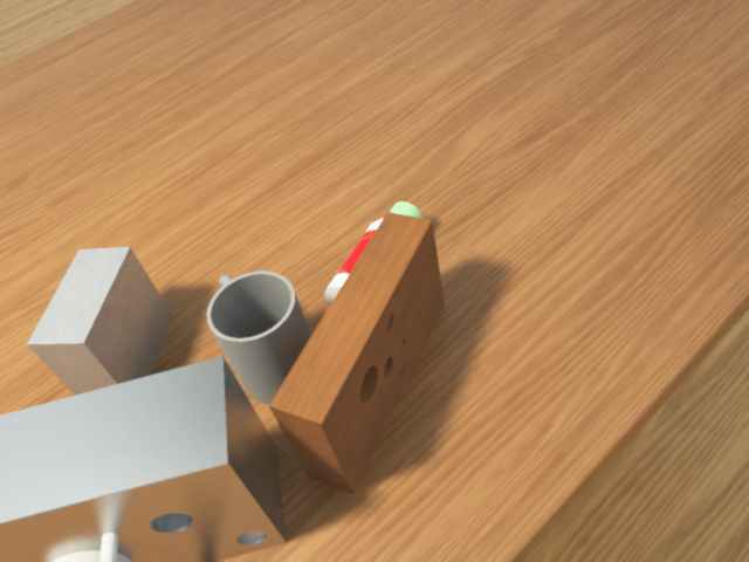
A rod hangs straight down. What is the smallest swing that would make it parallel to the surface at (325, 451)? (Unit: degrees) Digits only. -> 0
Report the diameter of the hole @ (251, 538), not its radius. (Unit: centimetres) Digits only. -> 2.0
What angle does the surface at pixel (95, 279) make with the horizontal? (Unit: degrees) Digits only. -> 0
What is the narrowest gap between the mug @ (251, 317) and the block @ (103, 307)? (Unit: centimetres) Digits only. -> 7.0
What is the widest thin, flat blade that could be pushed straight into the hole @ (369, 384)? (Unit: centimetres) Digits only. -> 2.6
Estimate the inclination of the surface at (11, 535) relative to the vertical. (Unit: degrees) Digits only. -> 0
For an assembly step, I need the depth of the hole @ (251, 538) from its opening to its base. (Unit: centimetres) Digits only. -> 0.3
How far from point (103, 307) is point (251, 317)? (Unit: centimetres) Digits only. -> 11.3
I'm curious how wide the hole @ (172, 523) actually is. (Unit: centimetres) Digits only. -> 2.6
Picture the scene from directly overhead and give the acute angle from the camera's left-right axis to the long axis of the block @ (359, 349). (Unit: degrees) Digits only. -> 65
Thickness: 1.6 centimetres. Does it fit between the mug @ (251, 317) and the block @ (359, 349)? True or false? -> True
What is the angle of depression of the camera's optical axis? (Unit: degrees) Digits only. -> 47
